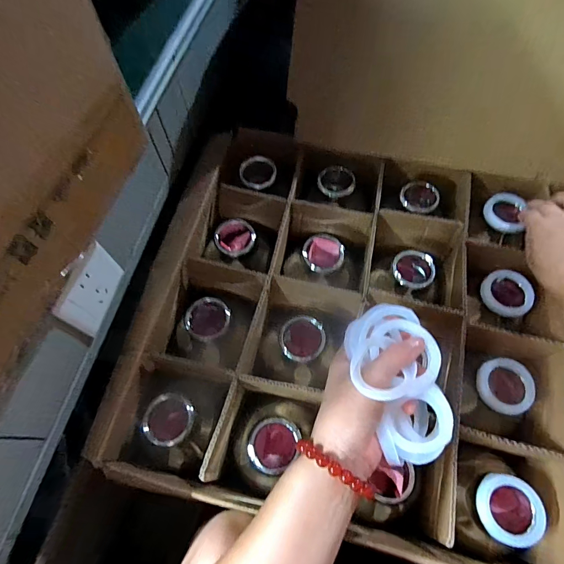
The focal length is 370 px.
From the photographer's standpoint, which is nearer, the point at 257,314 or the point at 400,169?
the point at 257,314

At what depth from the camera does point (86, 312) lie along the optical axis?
0.386 meters

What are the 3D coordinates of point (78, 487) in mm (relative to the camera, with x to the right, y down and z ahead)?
(-242, 243, 441)

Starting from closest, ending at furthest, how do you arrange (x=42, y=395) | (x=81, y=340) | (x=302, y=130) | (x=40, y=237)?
(x=40, y=237), (x=42, y=395), (x=81, y=340), (x=302, y=130)

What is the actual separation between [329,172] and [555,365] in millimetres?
357

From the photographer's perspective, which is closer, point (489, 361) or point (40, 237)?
point (40, 237)

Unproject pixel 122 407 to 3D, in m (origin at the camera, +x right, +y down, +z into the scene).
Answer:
(-0.167, 0.131, 0.389)

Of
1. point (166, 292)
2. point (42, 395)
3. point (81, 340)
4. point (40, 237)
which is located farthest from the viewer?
point (166, 292)

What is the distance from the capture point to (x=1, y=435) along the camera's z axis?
1.020ft

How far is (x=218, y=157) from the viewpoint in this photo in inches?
20.54

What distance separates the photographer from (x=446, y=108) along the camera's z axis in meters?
0.493

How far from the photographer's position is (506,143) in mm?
488

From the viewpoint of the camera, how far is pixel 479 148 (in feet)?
1.644

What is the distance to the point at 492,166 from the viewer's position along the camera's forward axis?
0.504 m

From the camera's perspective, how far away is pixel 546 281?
0.400 meters

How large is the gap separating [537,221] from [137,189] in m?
0.467

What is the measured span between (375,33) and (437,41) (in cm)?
7.6

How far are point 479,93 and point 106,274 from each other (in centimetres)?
50.5

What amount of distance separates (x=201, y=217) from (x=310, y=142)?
0.606 feet

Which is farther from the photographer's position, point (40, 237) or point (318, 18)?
point (318, 18)

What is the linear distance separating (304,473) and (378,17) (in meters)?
0.500

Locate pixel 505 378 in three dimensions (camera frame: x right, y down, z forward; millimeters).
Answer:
(242, 104, 403)

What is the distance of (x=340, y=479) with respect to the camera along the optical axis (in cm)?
26.4
